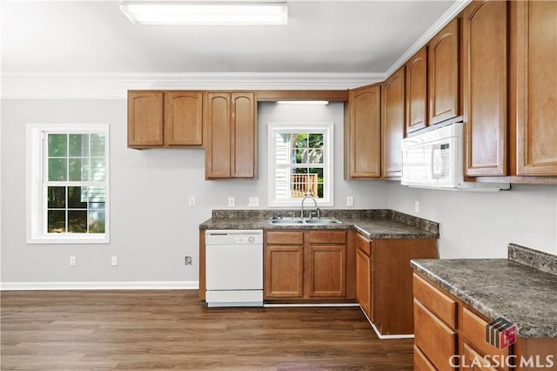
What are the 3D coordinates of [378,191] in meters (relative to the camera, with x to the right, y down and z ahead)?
(1.23, 0.07, 4.33)

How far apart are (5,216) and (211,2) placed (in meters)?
3.79

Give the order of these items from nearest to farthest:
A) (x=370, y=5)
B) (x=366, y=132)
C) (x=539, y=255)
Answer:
(x=539, y=255) < (x=370, y=5) < (x=366, y=132)

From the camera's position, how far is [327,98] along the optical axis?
4.02 m

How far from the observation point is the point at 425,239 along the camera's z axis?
299cm

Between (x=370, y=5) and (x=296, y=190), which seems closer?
(x=370, y=5)

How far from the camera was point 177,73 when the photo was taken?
13.4 feet

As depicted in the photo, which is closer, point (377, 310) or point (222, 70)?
point (377, 310)

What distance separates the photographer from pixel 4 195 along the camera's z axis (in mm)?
4289

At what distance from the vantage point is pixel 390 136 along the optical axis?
3.48 metres

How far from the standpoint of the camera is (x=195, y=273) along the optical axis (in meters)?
4.32

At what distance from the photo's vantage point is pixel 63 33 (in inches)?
118

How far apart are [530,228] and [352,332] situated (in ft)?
5.66

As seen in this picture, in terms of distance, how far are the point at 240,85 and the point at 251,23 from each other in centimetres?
159

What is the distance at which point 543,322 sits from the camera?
1231 mm

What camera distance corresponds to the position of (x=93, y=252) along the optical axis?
4312 mm

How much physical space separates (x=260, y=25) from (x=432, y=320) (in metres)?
2.40

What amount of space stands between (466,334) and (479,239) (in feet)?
3.67

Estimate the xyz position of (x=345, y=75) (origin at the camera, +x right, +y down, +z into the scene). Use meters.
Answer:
(0.79, -1.29, 4.12)

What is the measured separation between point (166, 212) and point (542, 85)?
3842mm

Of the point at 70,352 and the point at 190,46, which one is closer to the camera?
the point at 70,352

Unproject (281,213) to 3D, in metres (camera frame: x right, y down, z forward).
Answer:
(0.04, 0.34, 4.28)

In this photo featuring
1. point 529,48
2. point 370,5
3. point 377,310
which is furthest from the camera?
point 377,310
